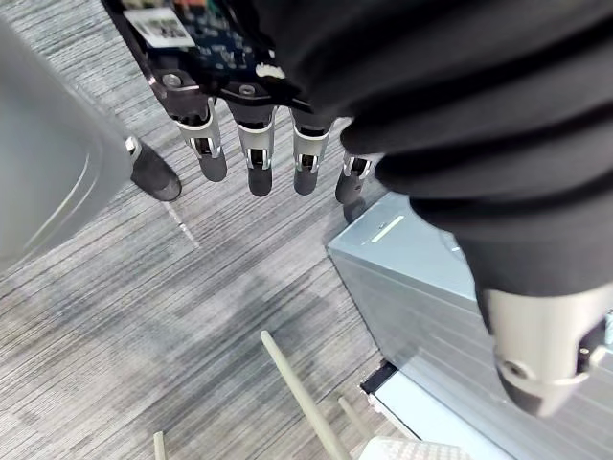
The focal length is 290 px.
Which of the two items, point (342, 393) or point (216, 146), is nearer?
point (216, 146)

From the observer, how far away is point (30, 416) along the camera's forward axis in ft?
1.873

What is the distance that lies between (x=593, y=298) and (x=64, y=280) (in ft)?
2.356

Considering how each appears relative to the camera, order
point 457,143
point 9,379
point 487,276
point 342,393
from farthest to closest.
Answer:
point 342,393, point 9,379, point 487,276, point 457,143

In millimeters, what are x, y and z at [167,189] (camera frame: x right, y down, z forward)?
(-279, -94, 550)

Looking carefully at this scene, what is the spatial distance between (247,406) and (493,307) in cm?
88.8

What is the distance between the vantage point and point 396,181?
75mm

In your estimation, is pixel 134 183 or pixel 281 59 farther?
pixel 134 183

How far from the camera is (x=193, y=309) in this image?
2.201ft

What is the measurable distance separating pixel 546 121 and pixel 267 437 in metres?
1.056

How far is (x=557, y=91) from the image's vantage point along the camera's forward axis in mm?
46

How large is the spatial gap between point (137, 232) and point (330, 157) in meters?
0.466

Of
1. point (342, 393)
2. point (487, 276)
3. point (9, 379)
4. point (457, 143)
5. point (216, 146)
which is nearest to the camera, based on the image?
point (457, 143)

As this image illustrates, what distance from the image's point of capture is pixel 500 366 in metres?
0.113

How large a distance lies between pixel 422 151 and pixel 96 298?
0.698 meters

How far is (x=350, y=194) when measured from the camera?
0.186m

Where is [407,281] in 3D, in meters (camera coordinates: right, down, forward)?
(0.172, 0.078, 0.535)

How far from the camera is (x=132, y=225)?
576 millimetres

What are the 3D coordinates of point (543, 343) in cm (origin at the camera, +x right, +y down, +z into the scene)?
(6.7, 3.1, 8.5)

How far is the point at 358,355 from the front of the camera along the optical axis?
976mm

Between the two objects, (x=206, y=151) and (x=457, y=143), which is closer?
(x=457, y=143)

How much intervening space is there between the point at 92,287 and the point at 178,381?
0.984 ft

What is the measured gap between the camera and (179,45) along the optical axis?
0.292ft
